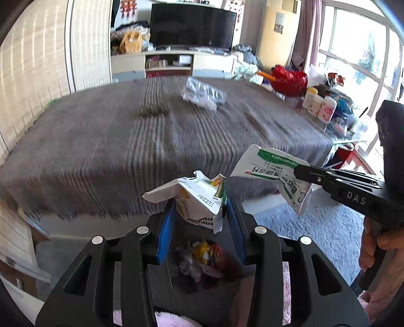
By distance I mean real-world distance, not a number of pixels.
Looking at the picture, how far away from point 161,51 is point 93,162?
156.7 centimetres

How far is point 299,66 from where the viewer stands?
151.7 cm

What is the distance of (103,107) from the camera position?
0.34 metres

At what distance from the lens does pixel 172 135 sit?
10.38 inches

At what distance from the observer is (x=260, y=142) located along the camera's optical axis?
0.912 feet

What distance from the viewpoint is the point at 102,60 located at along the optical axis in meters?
0.71

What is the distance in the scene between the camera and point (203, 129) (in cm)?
28.7

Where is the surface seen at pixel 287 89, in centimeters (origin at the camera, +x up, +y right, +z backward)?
(33.3, 38.5, -57.2)

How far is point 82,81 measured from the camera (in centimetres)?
58.0

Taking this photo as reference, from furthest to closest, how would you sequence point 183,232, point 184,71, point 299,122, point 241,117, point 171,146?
point 184,71 > point 183,232 > point 299,122 > point 241,117 > point 171,146

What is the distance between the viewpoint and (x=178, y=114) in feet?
1.06

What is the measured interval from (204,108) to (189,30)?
5.886 feet

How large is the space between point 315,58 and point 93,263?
2286 millimetres

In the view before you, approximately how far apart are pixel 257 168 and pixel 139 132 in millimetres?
206

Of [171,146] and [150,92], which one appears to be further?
[150,92]

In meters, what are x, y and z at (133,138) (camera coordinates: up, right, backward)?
(0.041, -0.119, -0.247)

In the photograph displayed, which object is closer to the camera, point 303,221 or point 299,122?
point 299,122
